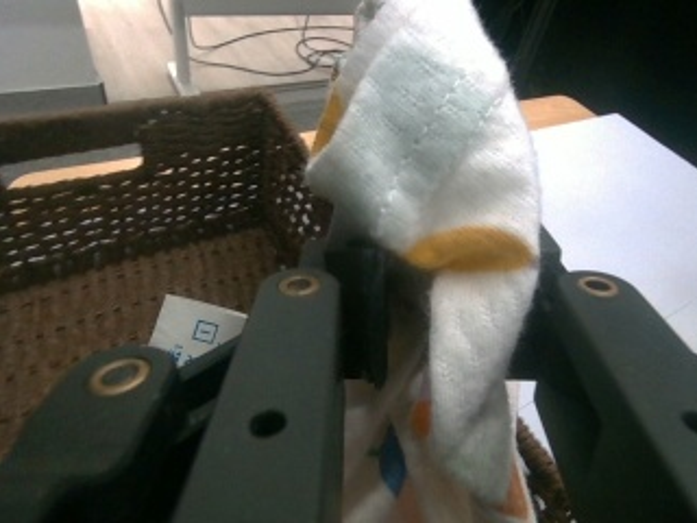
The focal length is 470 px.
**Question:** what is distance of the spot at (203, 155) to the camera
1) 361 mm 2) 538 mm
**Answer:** 1)

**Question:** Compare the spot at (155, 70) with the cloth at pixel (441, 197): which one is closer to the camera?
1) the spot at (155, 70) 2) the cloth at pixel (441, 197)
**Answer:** 2)

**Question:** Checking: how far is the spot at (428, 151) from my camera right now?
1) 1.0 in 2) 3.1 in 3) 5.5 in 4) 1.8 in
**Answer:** 2)

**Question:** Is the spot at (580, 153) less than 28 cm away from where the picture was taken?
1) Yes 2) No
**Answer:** 2)

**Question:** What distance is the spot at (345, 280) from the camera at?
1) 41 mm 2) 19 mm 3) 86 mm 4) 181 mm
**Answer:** 3)

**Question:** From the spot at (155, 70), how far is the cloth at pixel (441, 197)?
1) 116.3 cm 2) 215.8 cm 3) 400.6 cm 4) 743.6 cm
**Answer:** 2)

